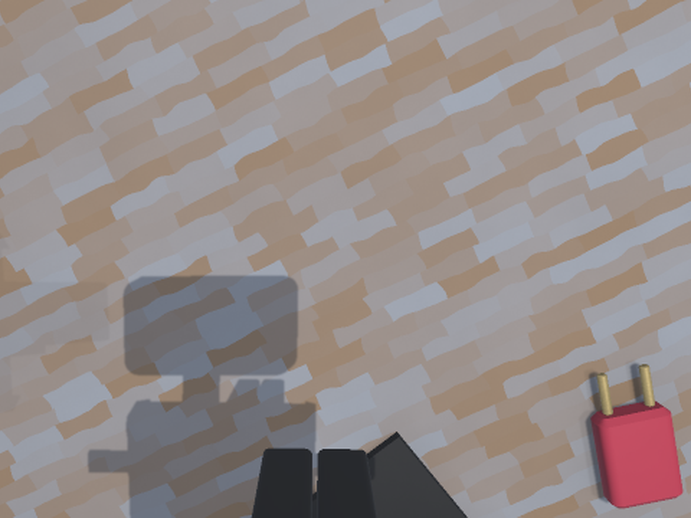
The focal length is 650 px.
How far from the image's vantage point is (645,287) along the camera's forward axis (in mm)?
302

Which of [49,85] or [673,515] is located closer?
[49,85]

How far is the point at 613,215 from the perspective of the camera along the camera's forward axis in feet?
0.97

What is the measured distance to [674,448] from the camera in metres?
0.30

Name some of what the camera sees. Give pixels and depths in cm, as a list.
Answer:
- charger (635, 448): 29.7 cm

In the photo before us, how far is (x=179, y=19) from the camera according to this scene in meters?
0.28

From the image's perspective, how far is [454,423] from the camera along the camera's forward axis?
0.31 metres

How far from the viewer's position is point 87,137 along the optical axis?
281mm

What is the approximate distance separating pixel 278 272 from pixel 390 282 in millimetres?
51

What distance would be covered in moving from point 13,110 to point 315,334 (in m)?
0.17

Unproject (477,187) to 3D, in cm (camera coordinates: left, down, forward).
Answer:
(-5.8, -3.2, 29.2)

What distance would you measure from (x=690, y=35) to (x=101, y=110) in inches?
10.05

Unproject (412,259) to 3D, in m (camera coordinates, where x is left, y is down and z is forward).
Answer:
(-0.030, 0.000, 0.295)

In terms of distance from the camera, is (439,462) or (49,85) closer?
(49,85)

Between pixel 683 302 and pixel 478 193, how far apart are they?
0.348ft

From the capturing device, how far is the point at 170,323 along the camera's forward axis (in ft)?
0.97

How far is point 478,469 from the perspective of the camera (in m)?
0.31
